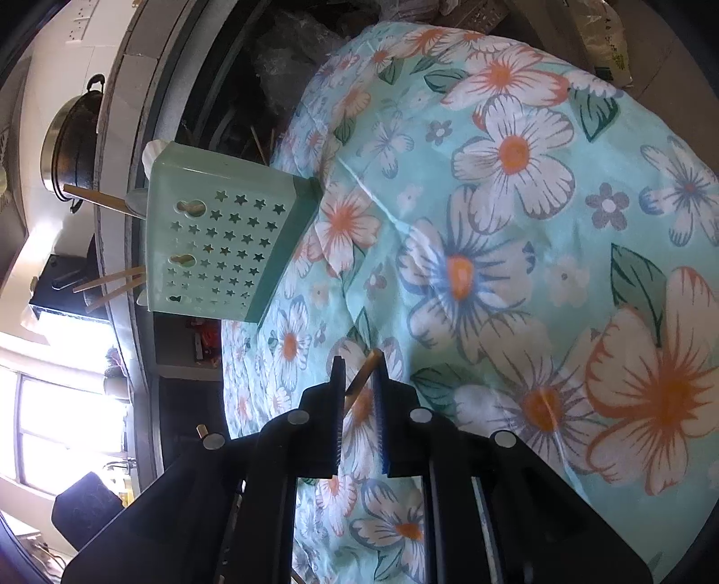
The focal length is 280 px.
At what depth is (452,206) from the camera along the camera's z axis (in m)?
0.12

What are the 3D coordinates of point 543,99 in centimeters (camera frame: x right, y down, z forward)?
(8.4, -8.9, 7.8)

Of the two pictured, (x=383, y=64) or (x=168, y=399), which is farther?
(x=168, y=399)

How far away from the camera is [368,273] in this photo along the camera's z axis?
15.1 cm

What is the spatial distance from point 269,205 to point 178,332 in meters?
0.96

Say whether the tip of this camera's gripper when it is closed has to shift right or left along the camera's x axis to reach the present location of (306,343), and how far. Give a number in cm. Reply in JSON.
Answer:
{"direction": "left", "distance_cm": 3.6}

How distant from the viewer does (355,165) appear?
17.6cm

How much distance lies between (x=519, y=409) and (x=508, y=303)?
4.0cm

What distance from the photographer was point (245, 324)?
0.36 m

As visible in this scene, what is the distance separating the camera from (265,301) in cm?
28.4

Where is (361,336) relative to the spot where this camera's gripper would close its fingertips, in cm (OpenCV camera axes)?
(0.2, -1.5, 1.8)

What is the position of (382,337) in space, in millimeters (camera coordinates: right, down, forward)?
(13, 20, 136)

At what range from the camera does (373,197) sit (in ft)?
0.52

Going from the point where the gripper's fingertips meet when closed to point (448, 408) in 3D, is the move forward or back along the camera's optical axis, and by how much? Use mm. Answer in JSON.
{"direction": "back", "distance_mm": 27}

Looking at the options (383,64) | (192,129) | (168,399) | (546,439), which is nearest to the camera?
(546,439)

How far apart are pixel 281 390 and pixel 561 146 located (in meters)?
0.24

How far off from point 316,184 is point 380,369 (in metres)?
0.17

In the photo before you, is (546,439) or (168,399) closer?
(546,439)

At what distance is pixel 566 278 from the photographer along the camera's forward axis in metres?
0.07

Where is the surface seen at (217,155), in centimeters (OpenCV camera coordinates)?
(-11.4, -11.7, 18.5)

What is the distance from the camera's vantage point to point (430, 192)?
0.13 meters

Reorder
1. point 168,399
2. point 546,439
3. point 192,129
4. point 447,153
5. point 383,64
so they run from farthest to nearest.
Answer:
point 168,399, point 192,129, point 383,64, point 447,153, point 546,439

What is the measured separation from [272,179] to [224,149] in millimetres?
611

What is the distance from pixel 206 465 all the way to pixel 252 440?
0.064 ft

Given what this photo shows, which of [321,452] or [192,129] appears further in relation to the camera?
[192,129]

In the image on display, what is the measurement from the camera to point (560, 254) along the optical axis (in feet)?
0.25

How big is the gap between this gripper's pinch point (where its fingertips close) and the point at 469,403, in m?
0.06
